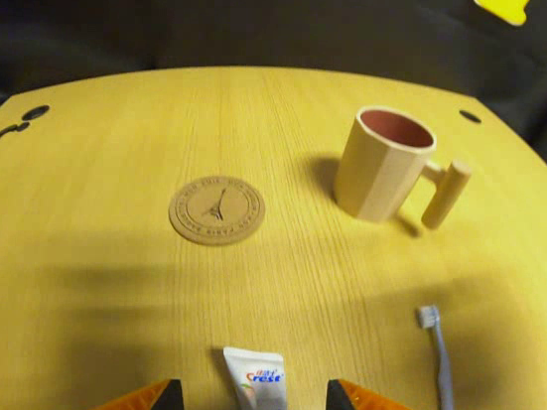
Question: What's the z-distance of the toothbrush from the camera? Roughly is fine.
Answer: 0.23 m

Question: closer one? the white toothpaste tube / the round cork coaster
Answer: the white toothpaste tube

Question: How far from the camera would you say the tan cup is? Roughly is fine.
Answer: 0.26 m

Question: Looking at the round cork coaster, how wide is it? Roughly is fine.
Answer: 0.09 m

